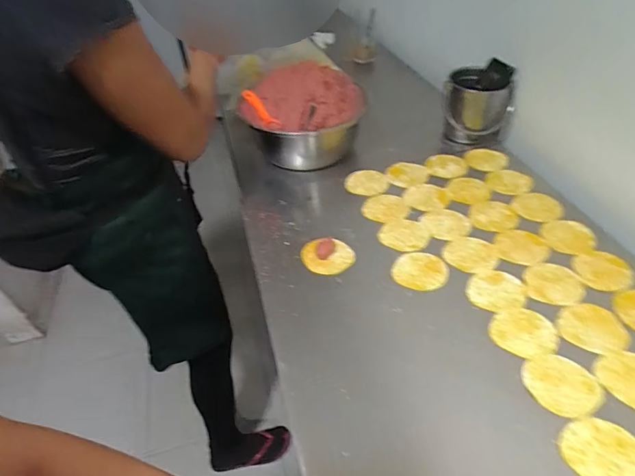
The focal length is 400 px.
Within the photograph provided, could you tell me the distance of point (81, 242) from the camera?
2.287 feet

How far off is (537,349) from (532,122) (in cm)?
59.0

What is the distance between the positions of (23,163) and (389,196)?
0.61 metres

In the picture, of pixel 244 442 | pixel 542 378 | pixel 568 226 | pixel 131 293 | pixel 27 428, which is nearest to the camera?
pixel 27 428

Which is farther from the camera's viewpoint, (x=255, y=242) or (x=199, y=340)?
(x=199, y=340)

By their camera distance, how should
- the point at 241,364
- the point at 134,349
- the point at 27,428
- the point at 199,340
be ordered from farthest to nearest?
1. the point at 134,349
2. the point at 241,364
3. the point at 199,340
4. the point at 27,428

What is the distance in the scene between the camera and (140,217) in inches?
26.83

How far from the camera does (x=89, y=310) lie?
1.51 meters

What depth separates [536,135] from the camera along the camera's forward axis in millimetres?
941

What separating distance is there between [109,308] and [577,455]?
153.7 cm

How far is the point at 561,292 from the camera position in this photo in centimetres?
61.4

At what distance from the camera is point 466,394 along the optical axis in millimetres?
510

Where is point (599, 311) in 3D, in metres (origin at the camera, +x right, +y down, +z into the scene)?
(0.406, 0.106, 0.578)

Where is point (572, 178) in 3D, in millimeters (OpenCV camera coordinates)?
(591, -139, 931)

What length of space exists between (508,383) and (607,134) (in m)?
0.65

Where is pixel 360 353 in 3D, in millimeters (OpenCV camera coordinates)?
(60, 162, 560)

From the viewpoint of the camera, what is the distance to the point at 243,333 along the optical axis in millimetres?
1355

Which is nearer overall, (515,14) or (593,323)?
(593,323)

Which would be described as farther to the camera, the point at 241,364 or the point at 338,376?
the point at 241,364

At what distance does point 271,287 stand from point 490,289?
34.7 cm

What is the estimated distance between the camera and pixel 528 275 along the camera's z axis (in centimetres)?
63.7

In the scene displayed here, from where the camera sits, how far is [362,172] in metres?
0.84

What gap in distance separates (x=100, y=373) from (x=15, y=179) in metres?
1.25
